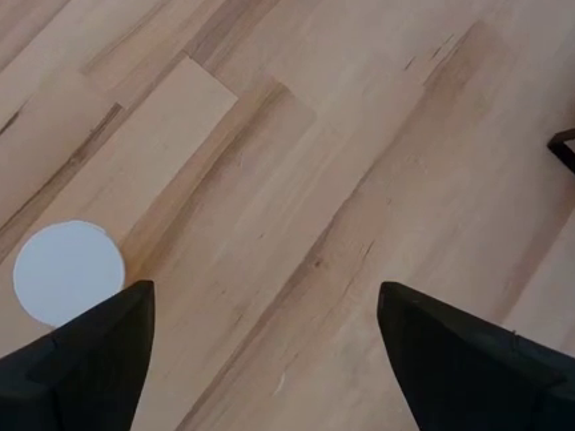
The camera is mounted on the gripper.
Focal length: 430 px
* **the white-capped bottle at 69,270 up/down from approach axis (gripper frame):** down by 2.4 cm
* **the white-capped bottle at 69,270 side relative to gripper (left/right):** left
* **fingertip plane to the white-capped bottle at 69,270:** 7.0 cm
